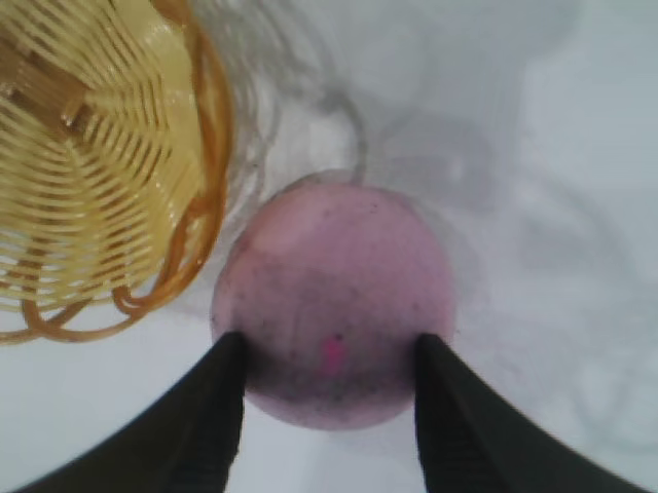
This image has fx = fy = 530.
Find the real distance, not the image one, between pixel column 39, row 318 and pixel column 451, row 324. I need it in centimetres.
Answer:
~10.2cm
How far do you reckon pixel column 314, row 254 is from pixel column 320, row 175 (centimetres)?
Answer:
~3.7cm
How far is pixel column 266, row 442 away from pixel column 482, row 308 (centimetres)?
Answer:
~8.3cm
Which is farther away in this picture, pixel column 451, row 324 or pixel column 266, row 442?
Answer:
pixel column 266, row 442
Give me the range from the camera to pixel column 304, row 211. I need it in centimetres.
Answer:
~12.0cm
